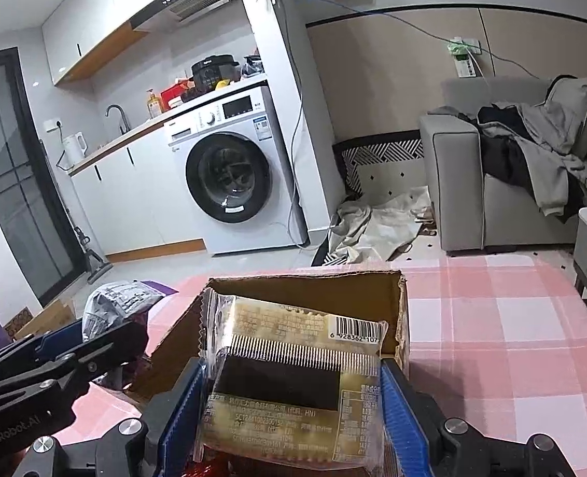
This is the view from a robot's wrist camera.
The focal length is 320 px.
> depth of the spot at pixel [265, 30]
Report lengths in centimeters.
~146.3 centimeters.
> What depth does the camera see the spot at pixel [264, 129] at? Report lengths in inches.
~63.4 inches.
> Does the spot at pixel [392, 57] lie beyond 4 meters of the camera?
Nope.
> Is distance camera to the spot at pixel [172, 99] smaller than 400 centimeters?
Yep.
